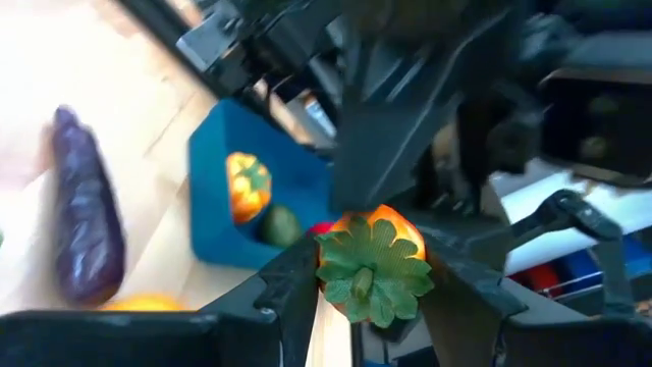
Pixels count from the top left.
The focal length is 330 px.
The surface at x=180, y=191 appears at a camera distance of 0.35 m.
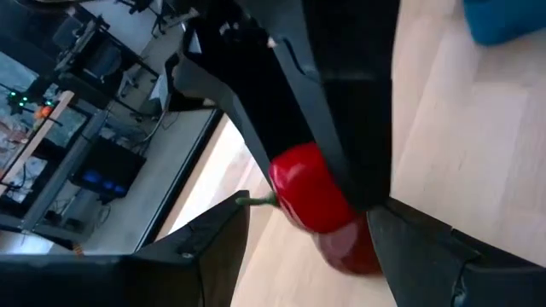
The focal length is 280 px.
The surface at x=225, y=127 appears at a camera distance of 0.56 m.
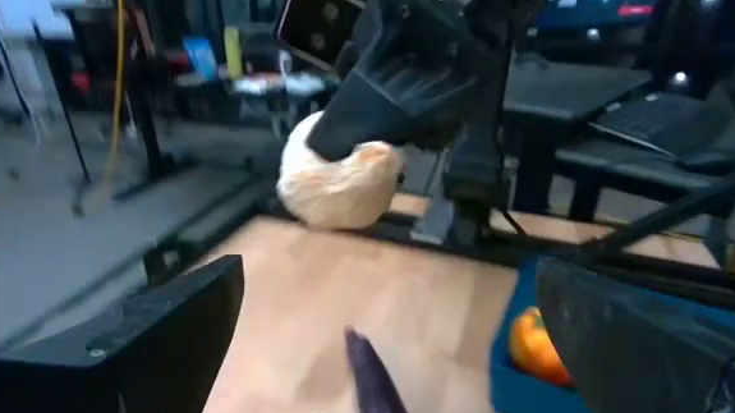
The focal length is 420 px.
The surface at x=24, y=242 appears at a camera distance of 2.43 m.
